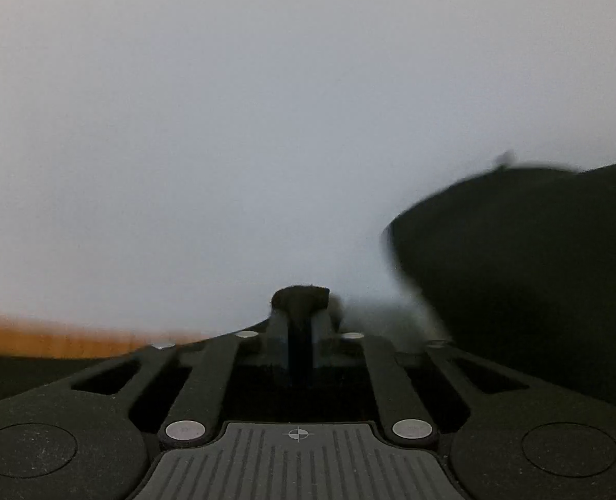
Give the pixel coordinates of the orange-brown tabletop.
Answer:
(8, 324)

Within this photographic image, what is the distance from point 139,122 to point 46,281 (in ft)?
0.375

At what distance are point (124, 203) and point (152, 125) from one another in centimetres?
4.7

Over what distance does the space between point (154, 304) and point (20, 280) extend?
0.092 m

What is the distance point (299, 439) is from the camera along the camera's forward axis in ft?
0.186

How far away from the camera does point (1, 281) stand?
19.3 centimetres

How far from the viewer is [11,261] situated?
19.3cm

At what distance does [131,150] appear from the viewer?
200 mm

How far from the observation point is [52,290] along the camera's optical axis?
0.665ft

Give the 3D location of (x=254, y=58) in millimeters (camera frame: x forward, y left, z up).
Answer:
(207, 31, 112)

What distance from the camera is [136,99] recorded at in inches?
7.70

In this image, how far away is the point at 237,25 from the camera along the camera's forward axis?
201 millimetres

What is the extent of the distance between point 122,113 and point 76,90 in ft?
0.115

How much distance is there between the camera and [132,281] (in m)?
0.213

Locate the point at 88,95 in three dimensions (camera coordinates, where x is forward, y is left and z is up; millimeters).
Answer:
(188, 129, 89)
